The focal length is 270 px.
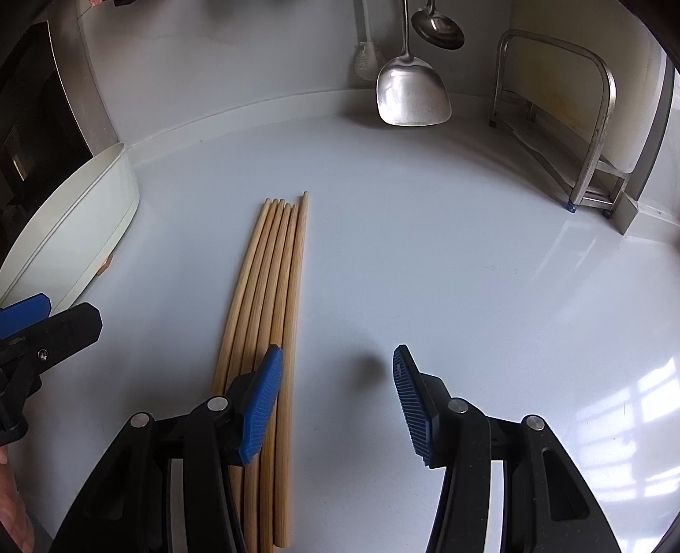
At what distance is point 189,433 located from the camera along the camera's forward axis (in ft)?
0.193

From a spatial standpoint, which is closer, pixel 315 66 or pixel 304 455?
pixel 304 455

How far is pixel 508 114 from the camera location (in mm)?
301

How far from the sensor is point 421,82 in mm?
255

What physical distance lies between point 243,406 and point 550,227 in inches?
9.96

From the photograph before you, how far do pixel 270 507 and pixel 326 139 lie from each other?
343mm

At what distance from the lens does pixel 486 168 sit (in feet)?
0.784

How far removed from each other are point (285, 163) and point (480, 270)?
21.8 cm

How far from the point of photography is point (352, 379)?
12.7 cm

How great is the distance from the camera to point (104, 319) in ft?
0.534

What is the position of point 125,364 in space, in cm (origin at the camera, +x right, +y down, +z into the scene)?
(-14.8, 5.9, 13.7)

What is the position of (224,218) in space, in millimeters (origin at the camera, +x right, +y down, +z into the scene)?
(-101, -52, 219)

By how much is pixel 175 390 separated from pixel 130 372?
0.046m

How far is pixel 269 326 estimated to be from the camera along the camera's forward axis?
14.4 centimetres

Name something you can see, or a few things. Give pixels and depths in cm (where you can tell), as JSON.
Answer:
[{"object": "white oval basin", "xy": [85, 236]}, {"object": "metal rack", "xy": [596, 121]}, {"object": "steel spatula", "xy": [413, 93], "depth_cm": 26.5}, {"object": "ladle", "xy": [437, 24]}]

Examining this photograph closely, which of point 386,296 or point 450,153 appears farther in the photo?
point 450,153

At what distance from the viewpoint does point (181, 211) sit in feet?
0.785
